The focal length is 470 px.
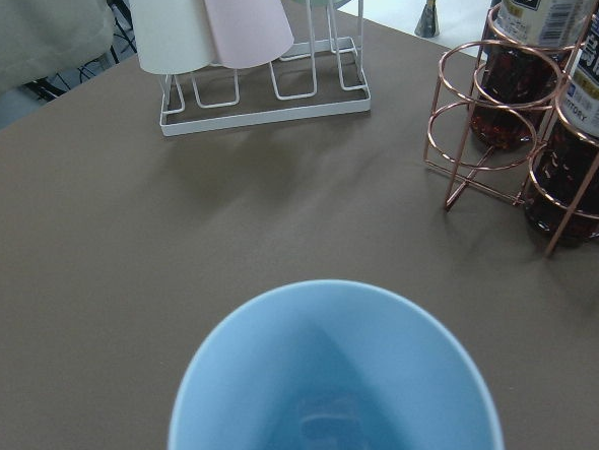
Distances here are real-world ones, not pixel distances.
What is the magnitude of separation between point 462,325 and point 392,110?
0.256 m

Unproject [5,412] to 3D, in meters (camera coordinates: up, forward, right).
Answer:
(-0.132, 0.328, -0.207)

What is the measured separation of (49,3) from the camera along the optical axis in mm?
1018

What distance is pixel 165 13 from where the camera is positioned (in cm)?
40.5

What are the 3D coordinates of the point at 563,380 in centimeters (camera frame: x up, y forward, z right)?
(-10.3, 31.1, 17.5)

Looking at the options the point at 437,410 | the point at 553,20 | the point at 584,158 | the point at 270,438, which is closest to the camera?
the point at 437,410

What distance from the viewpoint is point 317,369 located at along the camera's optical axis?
0.166m

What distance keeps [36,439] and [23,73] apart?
39.78 inches

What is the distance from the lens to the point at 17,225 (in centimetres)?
44.5

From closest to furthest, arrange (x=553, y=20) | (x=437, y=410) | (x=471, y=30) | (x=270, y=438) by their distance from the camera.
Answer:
(x=437, y=410)
(x=270, y=438)
(x=553, y=20)
(x=471, y=30)

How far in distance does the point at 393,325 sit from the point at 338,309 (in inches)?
0.71

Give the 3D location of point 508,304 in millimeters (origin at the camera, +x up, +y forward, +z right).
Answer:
(-59, 350, 155)

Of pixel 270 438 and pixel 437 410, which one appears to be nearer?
pixel 437 410

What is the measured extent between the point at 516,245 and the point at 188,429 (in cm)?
33.1

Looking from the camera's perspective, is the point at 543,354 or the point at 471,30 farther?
the point at 471,30

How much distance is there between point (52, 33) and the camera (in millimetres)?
1055

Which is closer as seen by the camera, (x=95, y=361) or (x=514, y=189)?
(x=95, y=361)

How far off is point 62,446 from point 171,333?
10.0cm

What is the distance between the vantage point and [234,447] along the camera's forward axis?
0.149 meters

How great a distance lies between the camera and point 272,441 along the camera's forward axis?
0.171 metres

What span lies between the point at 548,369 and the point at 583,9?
0.258 metres

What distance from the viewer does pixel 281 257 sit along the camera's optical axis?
15.54 inches

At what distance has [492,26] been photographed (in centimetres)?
38.3
